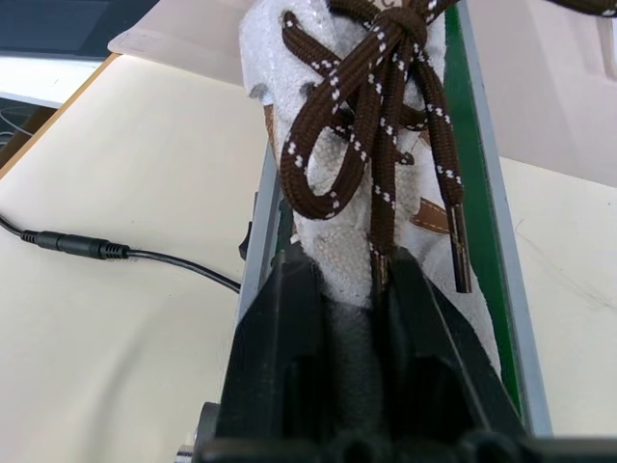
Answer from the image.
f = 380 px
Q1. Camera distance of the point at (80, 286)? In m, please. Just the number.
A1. 0.21

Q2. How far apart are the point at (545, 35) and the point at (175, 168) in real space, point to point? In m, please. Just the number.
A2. 0.30

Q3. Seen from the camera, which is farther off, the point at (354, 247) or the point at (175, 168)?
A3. point at (175, 168)

